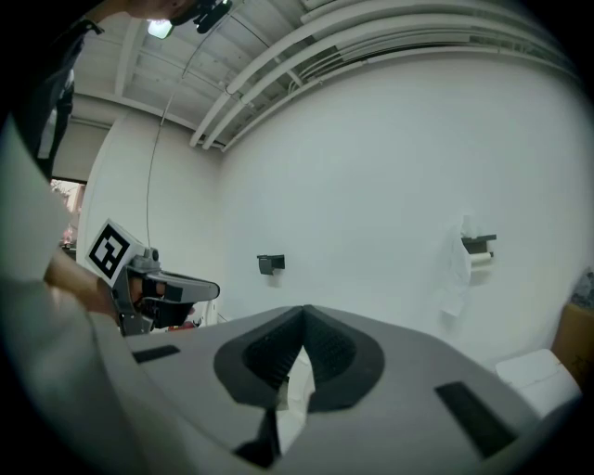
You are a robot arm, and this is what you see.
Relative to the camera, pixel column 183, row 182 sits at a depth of 139.8 centimetres.
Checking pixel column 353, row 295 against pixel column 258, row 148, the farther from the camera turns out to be pixel column 258, row 148.
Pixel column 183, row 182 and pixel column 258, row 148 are 107.5 centimetres apart.
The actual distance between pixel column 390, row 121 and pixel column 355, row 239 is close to 74.5 centimetres.
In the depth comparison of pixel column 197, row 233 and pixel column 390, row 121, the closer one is pixel column 390, row 121.
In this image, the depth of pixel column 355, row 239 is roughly 70.5 centimetres.
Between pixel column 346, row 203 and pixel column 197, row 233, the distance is 171.0 centimetres.
